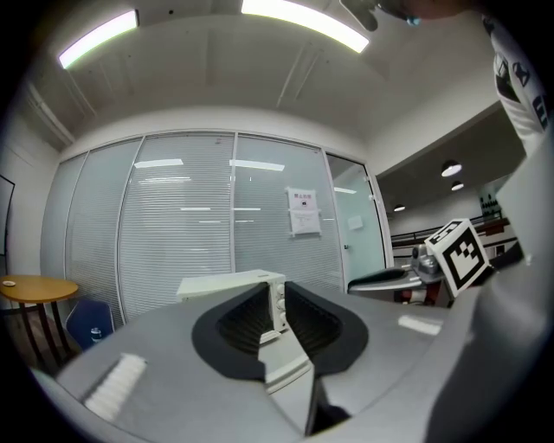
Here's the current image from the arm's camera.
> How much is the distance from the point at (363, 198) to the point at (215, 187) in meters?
2.08 m.
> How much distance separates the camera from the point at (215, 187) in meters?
1.03 m.
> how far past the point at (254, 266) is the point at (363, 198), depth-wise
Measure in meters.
0.86 m.
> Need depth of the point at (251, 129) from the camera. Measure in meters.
1.29 m.
